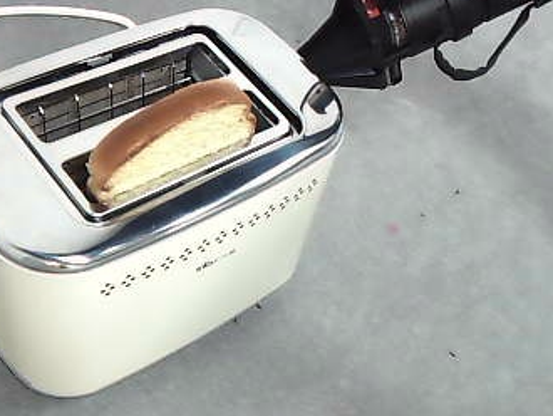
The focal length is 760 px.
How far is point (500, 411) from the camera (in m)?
0.61
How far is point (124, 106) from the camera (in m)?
0.52
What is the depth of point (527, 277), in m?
0.69
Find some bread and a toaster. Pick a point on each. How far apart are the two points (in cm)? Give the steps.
Bread: pixel (200, 123), depth ≈ 42.8 cm
Toaster: pixel (84, 291), depth ≈ 42.2 cm
Difference across the image ≈ 11.4 cm
Depth difference = 42.8 − 42.2 = 0.6 cm
Straight-line distance = √(difference across the image² + depth difference²) = √(11.4² + 0.6²) = 11.4 cm
